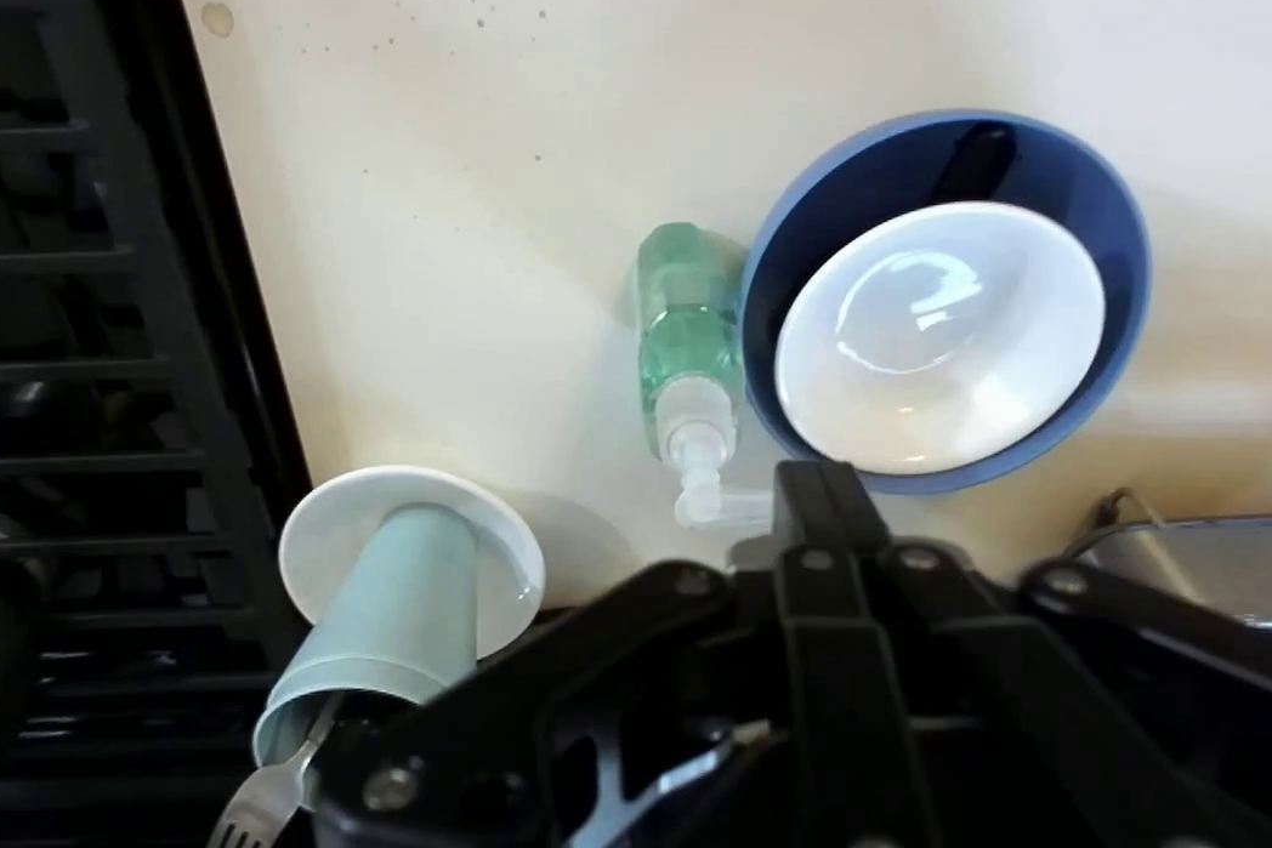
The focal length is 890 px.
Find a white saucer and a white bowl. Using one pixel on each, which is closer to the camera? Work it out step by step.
White saucer: at (329, 531), depth: about 47.0 cm
White bowl: at (943, 339), depth: about 41.0 cm
Depths: 41.0 < 47.0
Closer: white bowl
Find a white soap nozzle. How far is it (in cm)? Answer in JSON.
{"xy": [707, 485], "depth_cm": 30.0}
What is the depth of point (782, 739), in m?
0.094
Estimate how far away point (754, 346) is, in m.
0.381
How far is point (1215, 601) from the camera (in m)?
0.409
